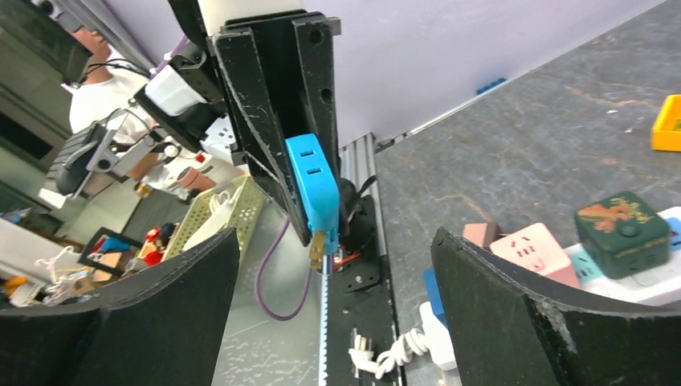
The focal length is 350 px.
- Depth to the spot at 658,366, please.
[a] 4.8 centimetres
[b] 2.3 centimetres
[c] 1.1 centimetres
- a
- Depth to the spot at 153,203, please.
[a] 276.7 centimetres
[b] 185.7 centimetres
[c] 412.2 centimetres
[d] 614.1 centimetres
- c
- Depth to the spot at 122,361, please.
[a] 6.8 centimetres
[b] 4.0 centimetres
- a
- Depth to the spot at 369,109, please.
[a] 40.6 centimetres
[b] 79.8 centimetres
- b
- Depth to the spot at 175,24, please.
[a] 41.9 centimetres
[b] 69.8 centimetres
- b
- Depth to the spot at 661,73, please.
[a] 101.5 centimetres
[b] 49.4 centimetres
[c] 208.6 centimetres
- b
